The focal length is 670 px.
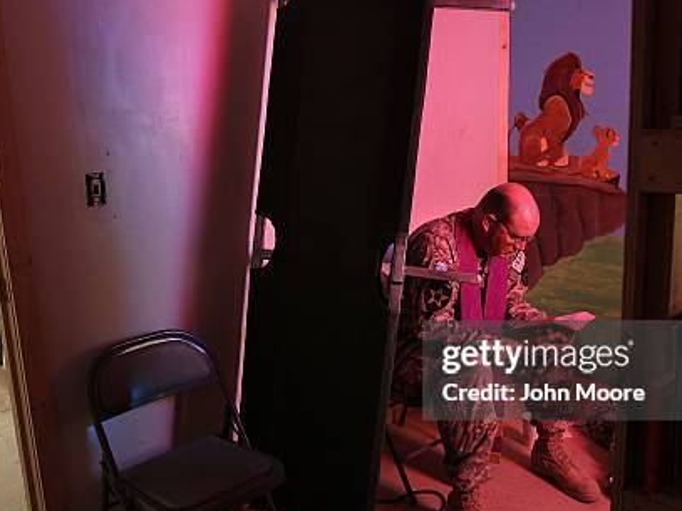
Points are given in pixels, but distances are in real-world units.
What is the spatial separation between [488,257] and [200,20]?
1.35 m

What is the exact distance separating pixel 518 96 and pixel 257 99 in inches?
62.2

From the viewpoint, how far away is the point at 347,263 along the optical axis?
2071 mm

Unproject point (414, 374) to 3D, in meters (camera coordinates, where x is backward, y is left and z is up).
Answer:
(-2.49, -0.27, -0.44)

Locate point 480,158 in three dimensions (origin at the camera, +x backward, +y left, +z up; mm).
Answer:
(-3435, -712, 498)

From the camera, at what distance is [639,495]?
1160 millimetres

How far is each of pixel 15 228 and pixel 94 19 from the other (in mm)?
663

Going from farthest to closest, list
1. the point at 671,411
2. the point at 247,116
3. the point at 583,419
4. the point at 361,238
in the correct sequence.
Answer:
the point at 583,419, the point at 247,116, the point at 361,238, the point at 671,411

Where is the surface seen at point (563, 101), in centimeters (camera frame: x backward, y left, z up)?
(-320, -106, 74)

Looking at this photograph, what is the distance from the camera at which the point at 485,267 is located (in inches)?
102

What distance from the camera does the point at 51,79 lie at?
191 cm

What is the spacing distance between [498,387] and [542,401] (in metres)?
0.40

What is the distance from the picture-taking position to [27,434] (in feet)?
6.64

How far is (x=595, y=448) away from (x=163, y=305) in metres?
1.97

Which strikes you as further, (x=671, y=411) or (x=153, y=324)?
(x=153, y=324)

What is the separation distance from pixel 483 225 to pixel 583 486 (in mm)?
1079

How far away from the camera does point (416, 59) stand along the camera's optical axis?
6.22 ft

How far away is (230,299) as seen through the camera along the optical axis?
2460 millimetres

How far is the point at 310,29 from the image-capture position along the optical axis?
7.19ft

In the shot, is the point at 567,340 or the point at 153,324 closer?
the point at 153,324

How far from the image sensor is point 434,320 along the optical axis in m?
2.43

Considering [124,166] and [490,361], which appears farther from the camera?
[490,361]

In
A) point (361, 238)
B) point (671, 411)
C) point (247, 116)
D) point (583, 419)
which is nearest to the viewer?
point (671, 411)
